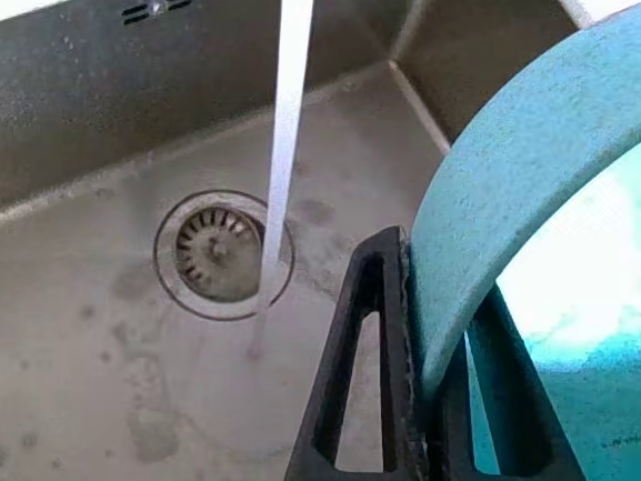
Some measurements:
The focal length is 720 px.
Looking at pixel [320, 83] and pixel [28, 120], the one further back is pixel [320, 83].
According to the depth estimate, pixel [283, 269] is 61.9 cm from the camera.
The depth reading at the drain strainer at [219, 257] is 61.5 cm.
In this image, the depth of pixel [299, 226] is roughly 63.7 cm.
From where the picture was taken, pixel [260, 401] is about 57.4 cm away.
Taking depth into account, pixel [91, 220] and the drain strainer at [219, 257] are 11.0 cm apart.
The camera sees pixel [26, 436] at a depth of 53.2 cm.
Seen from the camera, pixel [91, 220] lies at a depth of 60.8 cm.
